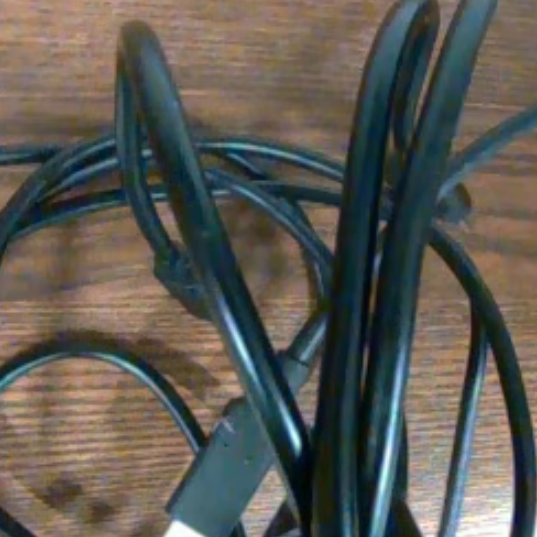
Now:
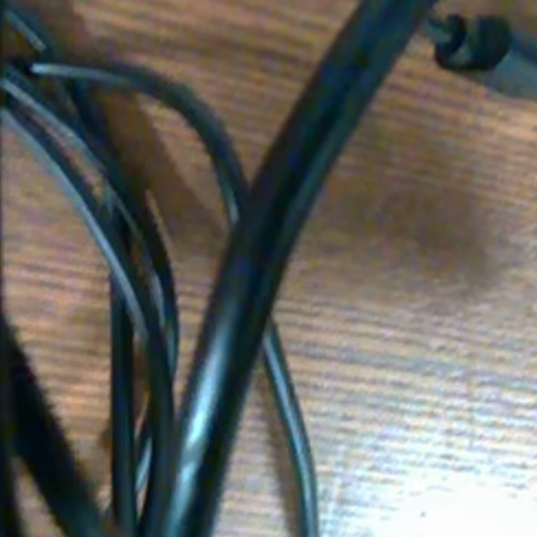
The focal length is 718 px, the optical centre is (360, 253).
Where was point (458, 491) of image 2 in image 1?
out of view
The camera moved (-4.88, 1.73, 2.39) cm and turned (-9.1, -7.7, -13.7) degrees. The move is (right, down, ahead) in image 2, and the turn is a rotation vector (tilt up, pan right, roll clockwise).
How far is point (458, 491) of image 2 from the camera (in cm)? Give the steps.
Same point in image 1: out of view, so can't triangulate
Depth ~ 12.9 cm
